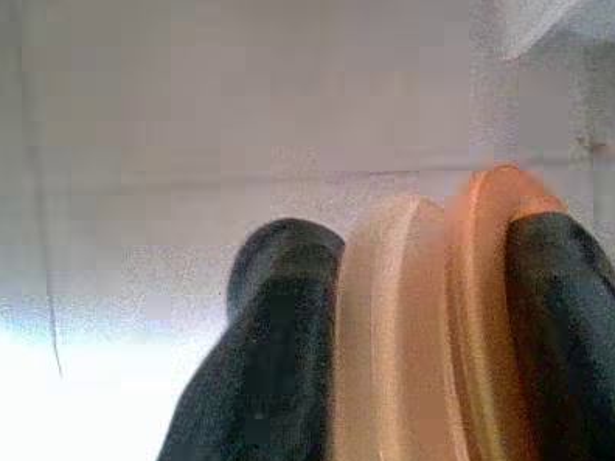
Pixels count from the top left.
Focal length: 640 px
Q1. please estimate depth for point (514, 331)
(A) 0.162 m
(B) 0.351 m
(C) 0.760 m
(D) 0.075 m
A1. (D)

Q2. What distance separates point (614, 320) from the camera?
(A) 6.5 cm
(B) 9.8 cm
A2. (A)

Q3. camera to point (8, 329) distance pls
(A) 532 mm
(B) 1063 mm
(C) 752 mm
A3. (C)

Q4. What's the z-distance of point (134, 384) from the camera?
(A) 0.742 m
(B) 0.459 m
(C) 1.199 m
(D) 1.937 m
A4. (A)

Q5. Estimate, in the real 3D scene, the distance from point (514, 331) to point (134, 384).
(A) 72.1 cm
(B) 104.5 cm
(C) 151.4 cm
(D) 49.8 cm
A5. (A)

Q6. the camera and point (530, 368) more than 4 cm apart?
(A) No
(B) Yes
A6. (B)

